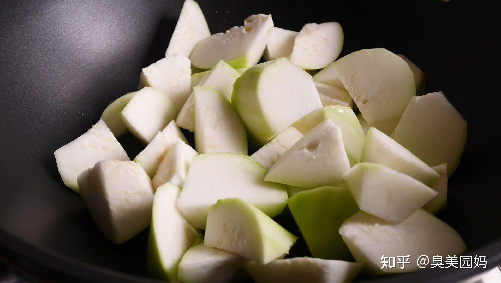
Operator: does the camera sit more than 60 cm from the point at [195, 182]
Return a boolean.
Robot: False
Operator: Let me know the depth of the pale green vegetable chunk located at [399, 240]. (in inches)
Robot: 10.3 in, roughly.
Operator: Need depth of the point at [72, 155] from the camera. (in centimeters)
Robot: 31.9 cm, roughly.
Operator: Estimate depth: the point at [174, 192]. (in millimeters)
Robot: I'd estimate 283 mm.
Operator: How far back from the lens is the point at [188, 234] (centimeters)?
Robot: 28.3 cm from the camera.
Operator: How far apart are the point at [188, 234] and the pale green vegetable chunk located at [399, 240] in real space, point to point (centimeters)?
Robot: The distance is about 10.2 cm.
